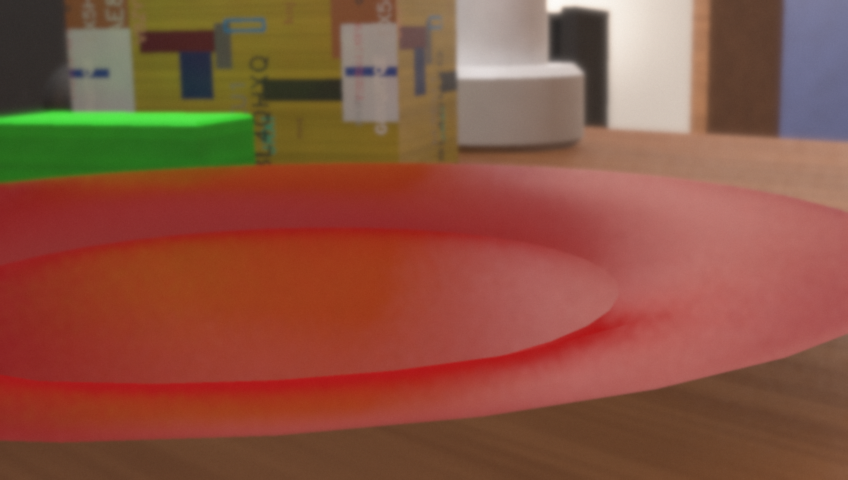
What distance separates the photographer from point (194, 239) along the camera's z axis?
0.264 m

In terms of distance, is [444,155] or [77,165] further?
[444,155]

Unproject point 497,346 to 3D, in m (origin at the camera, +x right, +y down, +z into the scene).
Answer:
(0.011, 0.016, 0.171)

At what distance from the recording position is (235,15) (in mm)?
378

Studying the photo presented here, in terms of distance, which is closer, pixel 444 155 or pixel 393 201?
pixel 393 201

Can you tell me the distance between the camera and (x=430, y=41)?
39.6 cm

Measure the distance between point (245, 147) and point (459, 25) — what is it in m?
0.163

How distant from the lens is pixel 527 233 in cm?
25.8

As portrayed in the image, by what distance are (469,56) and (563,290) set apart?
0.290 metres

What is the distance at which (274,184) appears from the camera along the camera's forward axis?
30.2 centimetres

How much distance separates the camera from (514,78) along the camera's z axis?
0.466 meters

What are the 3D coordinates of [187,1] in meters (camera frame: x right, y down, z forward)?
(-0.079, -0.079, 0.383)

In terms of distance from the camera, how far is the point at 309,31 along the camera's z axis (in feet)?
1.218

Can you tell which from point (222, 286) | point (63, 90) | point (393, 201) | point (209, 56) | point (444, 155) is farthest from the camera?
point (63, 90)

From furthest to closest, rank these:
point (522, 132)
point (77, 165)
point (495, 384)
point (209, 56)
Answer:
point (522, 132) → point (209, 56) → point (77, 165) → point (495, 384)

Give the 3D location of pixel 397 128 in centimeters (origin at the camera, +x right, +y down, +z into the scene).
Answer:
(-0.8, -3.6, 36.8)

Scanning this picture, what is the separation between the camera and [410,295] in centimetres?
20.5

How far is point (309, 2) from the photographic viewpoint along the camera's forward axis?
37.0 cm

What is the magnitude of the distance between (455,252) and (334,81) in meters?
0.143

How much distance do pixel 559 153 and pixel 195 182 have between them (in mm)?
206

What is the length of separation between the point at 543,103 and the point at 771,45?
163.1 centimetres

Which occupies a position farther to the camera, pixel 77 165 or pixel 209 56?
pixel 209 56

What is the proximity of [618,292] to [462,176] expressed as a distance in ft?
0.341
